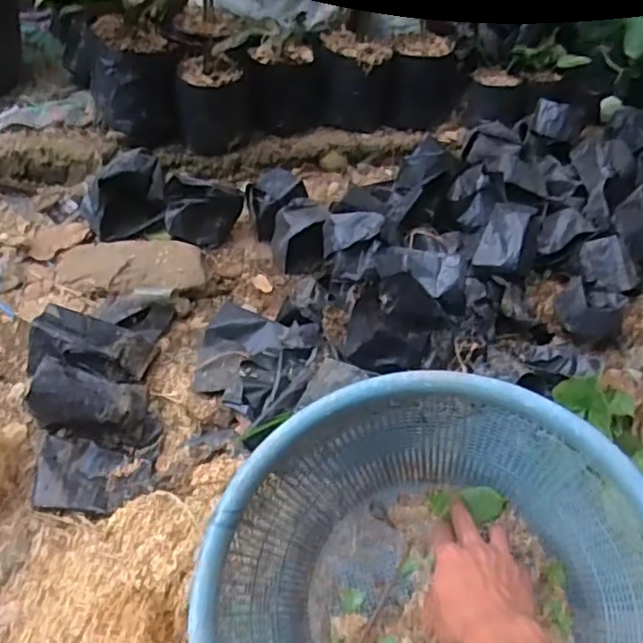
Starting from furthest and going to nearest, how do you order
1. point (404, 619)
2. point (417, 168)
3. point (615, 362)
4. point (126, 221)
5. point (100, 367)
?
point (417, 168)
point (126, 221)
point (615, 362)
point (100, 367)
point (404, 619)

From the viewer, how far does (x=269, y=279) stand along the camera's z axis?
1.162 metres

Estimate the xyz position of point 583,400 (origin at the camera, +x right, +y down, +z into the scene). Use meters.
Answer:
(0.307, 0.092, 0.747)

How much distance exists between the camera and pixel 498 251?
1094mm

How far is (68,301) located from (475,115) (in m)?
0.969

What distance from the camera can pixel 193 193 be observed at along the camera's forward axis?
1184 millimetres

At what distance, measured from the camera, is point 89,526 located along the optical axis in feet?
2.454

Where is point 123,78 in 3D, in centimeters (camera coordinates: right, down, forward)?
(-38.2, -46.9, 123.1)

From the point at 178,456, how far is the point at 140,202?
56.8 centimetres

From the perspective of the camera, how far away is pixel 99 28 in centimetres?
127.8

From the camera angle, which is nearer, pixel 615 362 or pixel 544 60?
pixel 615 362

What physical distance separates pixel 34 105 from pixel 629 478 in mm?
1353

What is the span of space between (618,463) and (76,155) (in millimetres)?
1161

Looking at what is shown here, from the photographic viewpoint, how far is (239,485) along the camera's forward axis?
1.730 ft

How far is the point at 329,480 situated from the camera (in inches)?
24.69

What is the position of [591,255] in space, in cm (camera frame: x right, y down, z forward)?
(49.5, -12.1, 117.0)

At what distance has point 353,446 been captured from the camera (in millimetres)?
610

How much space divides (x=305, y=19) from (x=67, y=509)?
1.144m

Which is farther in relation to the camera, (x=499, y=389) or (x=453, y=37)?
(x=453, y=37)

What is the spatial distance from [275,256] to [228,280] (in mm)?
104

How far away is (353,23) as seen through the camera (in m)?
1.449

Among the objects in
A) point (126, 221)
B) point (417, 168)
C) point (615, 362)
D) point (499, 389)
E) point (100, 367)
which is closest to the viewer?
point (499, 389)

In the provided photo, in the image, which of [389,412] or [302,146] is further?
[302,146]
